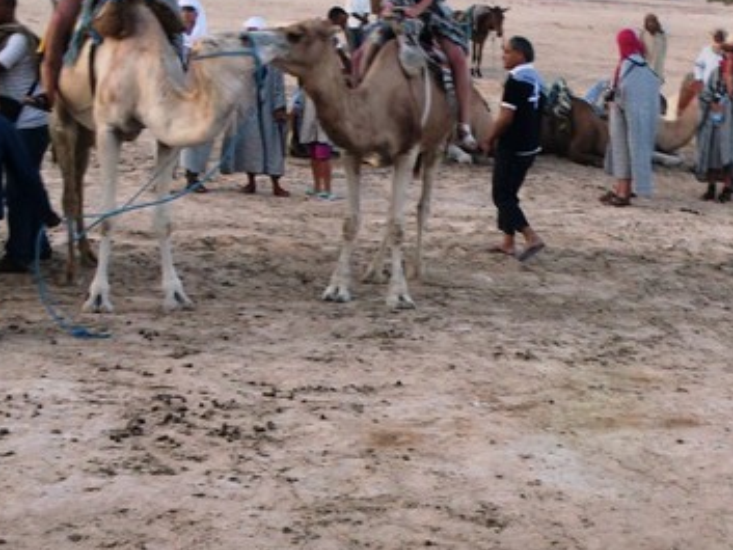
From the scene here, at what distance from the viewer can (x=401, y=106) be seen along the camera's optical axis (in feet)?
33.3

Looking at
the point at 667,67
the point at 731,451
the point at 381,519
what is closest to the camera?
the point at 381,519

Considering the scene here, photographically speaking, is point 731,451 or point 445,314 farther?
point 445,314

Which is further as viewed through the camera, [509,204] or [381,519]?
[509,204]

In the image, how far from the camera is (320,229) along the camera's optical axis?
42.1 ft

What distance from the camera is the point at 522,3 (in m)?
47.7

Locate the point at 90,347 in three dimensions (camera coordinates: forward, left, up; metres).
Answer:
(8.67, 1.61, -0.42)

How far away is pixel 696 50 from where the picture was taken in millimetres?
35773

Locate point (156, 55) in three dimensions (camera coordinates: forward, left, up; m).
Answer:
(9.37, 1.34, 1.42)

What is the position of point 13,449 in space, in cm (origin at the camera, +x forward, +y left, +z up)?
(678, 160, -79)

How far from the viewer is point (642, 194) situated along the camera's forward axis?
1536 centimetres

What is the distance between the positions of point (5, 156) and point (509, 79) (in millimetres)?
4633

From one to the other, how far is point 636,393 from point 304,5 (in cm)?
3377

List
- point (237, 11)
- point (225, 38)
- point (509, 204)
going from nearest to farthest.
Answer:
point (225, 38) → point (509, 204) → point (237, 11)

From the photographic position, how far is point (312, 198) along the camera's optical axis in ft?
47.3

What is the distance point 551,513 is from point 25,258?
539cm

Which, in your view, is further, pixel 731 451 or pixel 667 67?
pixel 667 67

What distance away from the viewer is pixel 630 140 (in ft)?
49.8

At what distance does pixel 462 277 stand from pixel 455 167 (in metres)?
5.65

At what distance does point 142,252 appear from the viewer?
37.8ft

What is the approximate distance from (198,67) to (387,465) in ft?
11.2

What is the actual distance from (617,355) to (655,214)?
19.8ft

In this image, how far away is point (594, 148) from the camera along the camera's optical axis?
58.4 ft
